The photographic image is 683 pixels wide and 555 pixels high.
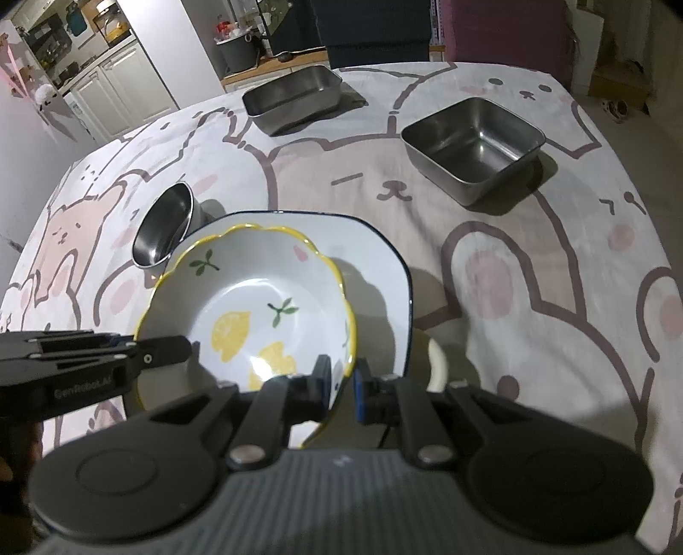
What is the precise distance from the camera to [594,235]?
237mm

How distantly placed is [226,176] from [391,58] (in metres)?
0.923

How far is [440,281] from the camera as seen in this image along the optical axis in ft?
0.825

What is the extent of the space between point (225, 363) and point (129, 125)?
295.3 centimetres

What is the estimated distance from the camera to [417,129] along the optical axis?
0.942 ft

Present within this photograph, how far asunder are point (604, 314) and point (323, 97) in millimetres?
404

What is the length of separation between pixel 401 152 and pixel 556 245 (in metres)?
0.194

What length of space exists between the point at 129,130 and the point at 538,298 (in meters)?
3.088

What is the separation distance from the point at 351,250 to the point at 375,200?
13.8 centimetres

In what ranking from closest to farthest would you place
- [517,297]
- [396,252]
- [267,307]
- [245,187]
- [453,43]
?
[396,252], [267,307], [517,297], [245,187], [453,43]

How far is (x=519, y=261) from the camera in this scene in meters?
0.244

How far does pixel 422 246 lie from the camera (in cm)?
26.9

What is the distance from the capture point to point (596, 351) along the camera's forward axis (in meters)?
0.194

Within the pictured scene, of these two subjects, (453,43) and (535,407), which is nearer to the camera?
(535,407)

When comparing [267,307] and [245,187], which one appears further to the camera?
[245,187]

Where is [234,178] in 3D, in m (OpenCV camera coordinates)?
(-0.135, -0.140, 0.367)

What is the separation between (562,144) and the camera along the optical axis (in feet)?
0.970

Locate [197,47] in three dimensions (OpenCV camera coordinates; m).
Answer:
(-0.952, -1.594, 1.465)

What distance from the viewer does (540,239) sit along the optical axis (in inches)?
9.80

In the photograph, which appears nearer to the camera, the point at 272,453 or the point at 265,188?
the point at 272,453

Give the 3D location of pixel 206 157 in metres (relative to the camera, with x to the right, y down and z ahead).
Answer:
(-0.198, -0.194, 0.408)

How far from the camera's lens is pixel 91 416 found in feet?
0.842

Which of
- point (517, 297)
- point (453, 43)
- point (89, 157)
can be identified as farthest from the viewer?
point (453, 43)
